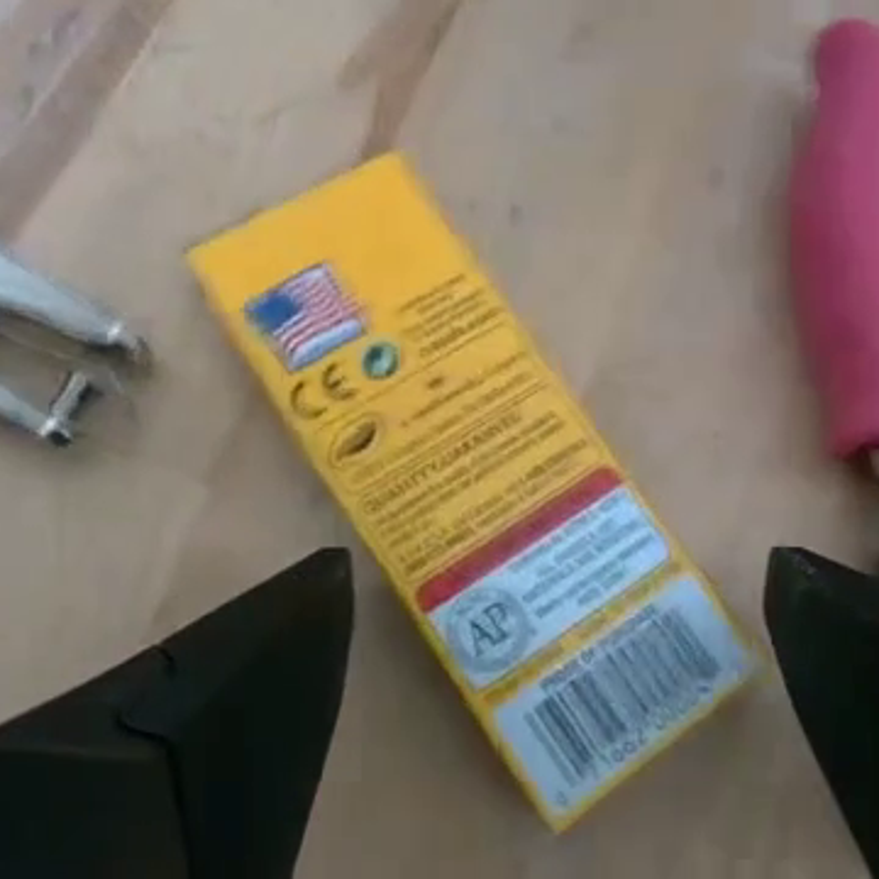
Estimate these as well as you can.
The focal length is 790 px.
Question: What's the planar correction from the current tool axis to the yellow packet in cm?
Answer: left: 1.1cm / up: 1.0cm

Question: How far does the camera sit from the yellow packet in cm?
Answer: about 11.0cm

